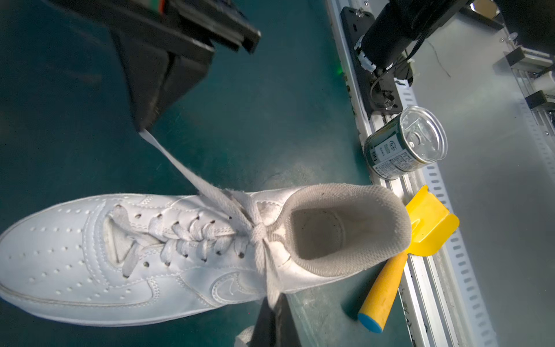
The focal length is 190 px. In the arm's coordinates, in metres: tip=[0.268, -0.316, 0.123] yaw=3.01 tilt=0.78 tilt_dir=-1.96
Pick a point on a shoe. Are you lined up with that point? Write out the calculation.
Shoe: pixel (120, 255)
Spot straight below the gripper: (257, 288)
Offset right in the picture: about -0.087 m
Offset up in the picture: about 0.022 m
Picture right, in the arm's axes = (cos(yaw), sin(yaw)) = (cos(3.01), sin(3.01)) = (-0.991, 0.131)
Picture up, in the arm's axes = (-sin(yaw), cos(yaw)) = (-0.131, -0.991)
Move = offset right * picture right + offset up * picture up = -0.087 * (-0.991, 0.131) + 0.022 * (-0.131, -0.991) = (0.083, -0.033) m
Target = tip + move = (0.268, -0.316) + (0.083, -0.033) = (0.351, -0.349) m
Distance to move = sqrt(0.083^2 + (-0.033)^2) = 0.089 m
Lined up (within 0.02 m)? 0.089 >= 0.02, so no
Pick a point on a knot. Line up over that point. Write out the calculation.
Knot: pixel (259, 233)
Spot straight below the gripper: (257, 288)
Offset right in the picture: about -0.004 m
Offset up in the picture: about 0.033 m
Picture right, in the arm's axes = (cos(yaw), sin(yaw)) = (cos(3.01), sin(3.01)) = (-0.991, 0.131)
Picture up, in the arm's axes = (-sin(yaw), cos(yaw)) = (-0.131, -0.991)
Move = offset right * picture right + offset up * picture up = -0.004 * (-0.991, 0.131) + 0.033 * (-0.131, -0.991) = (0.000, -0.033) m
Target = tip + move = (0.268, -0.316) + (0.000, -0.033) = (0.268, -0.349) m
Distance to move = sqrt(0.000^2 + (-0.033)^2) = 0.033 m
Already lined up (within 0.02 m)? 0.033 >= 0.02, so no
